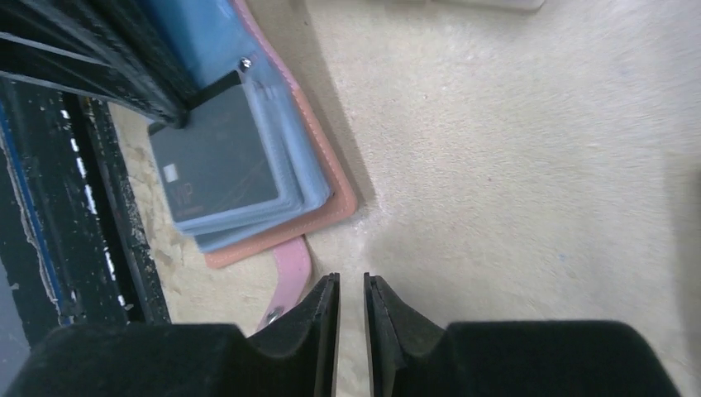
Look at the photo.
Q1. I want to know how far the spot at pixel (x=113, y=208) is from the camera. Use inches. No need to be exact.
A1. roughly 9 in

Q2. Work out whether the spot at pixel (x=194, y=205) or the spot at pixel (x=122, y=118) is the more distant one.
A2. the spot at pixel (x=122, y=118)

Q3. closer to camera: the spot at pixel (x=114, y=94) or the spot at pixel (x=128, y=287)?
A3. the spot at pixel (x=114, y=94)

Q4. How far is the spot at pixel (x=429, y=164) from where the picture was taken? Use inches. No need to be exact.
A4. roughly 6 in

